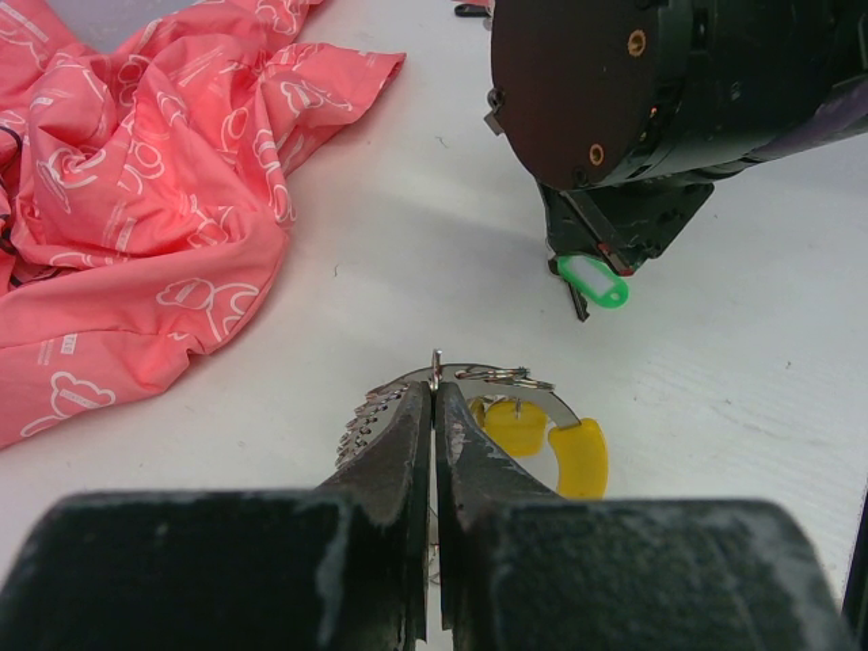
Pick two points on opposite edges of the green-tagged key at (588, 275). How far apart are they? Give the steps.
Physical size ≈ 4.2 cm
Edge pixels: (566, 256), (622, 303)
Size in pixels = √((622 - 566)² + (303 - 256)²) = 73 px
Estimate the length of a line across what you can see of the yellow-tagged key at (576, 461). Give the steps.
Physical size ≈ 1.6 cm
Edge pixels: (559, 464), (607, 456)
Size in pixels = √((607 - 559)² + (464 - 456)²) = 49 px
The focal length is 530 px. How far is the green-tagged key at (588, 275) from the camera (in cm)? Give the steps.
Distance = focal length · physical size / size in pixels = 530 · 4.2 / 73 = 30.5 cm
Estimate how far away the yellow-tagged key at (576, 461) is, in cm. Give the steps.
Distance = focal length · physical size / size in pixels = 530 · 1.6 / 49 = 17.3 cm
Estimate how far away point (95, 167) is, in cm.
30.7
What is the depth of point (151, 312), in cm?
30.9
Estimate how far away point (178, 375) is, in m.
0.309
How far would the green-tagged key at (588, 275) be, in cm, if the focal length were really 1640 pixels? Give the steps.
Distance = focal length · physical size / size in pixels = 1640 · 4.2 / 73 = 94.4 cm
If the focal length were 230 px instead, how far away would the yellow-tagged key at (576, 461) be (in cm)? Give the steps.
Distance = focal length · physical size / size in pixels = 230 · 1.6 / 49 = 7.5 cm
